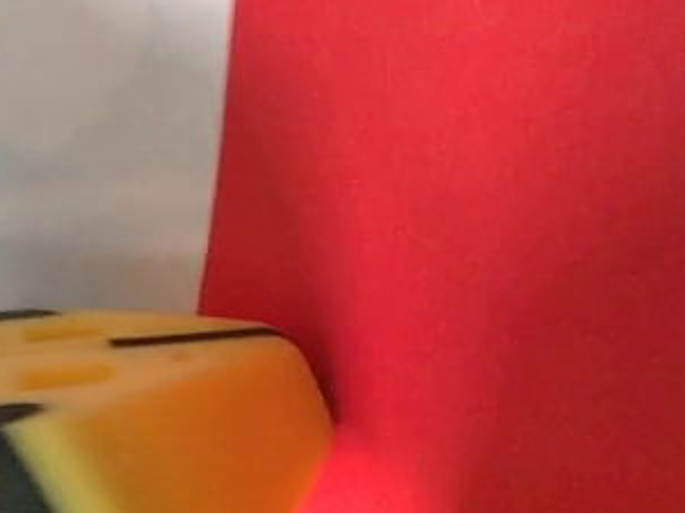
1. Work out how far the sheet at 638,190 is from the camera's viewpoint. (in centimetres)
8.3
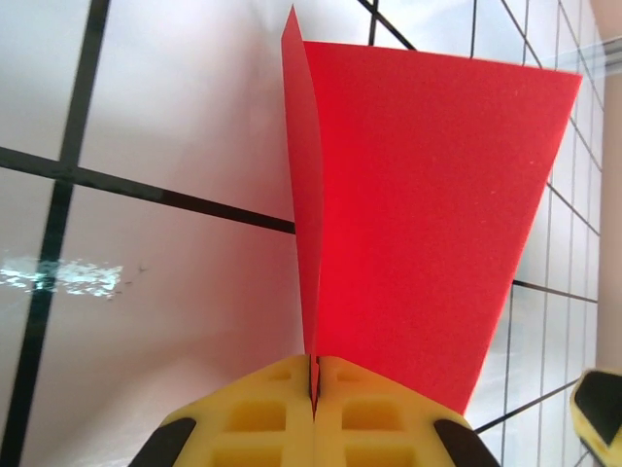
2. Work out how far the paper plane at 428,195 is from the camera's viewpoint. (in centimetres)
10.4
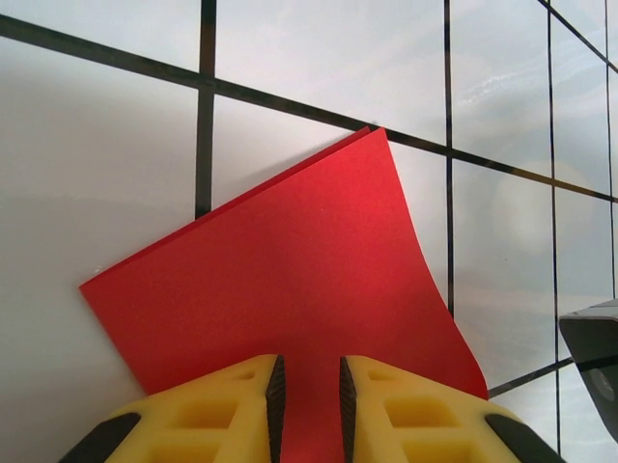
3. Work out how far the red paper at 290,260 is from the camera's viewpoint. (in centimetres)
10.2
